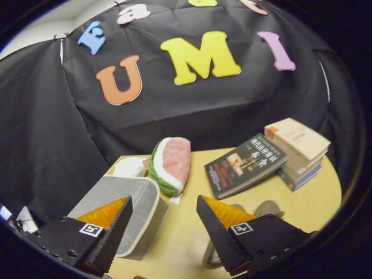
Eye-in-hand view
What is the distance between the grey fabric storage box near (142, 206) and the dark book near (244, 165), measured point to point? Approx. 0.332 meters
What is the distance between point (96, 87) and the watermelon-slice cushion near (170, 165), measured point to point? Approx. 0.778 meters
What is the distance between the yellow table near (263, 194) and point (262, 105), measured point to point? Approx. 0.508 meters
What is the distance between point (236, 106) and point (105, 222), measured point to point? Approx. 0.702 meters
